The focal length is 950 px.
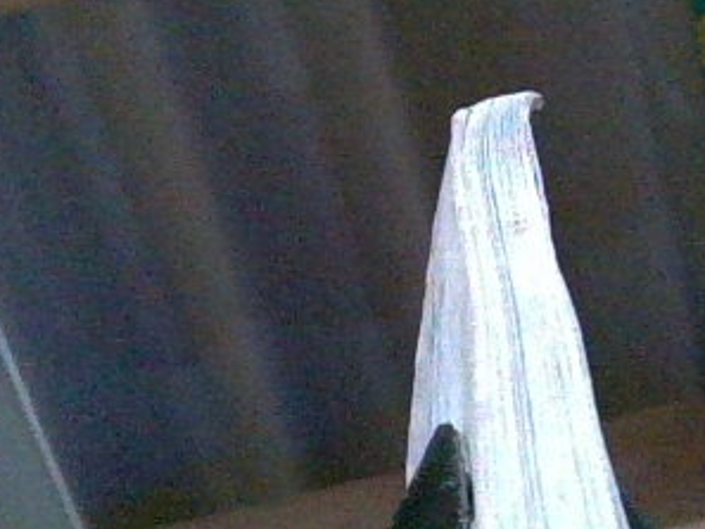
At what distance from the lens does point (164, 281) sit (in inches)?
25.98

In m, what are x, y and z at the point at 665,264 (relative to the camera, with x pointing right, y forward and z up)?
(0.209, 0.617, 0.000)

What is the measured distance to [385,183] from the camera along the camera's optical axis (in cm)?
62.8

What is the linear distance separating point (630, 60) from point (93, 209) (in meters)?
0.36

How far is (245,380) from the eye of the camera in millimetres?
678

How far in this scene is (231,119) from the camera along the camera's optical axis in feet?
2.05

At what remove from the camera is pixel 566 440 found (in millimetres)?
82

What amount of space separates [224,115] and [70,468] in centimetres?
28.6

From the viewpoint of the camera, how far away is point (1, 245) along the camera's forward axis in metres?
0.66

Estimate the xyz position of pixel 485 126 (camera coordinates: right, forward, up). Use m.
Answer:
(0.018, 0.124, 0.018)

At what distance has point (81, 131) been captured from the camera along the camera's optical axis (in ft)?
2.07

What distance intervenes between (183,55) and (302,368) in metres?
0.23

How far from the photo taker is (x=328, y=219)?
2.098 feet

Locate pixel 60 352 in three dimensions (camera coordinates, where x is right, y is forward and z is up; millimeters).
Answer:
(-203, 679, -61)

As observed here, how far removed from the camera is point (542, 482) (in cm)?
7.9
